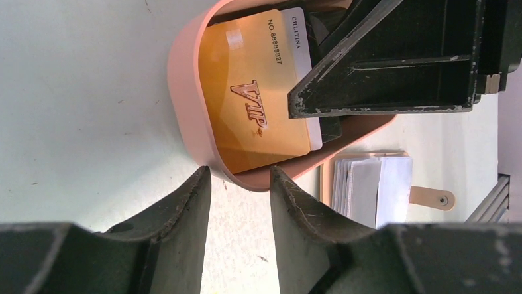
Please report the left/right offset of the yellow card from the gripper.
Maybe 0.004 meters to the right.
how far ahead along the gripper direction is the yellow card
Close to 0.056 meters.
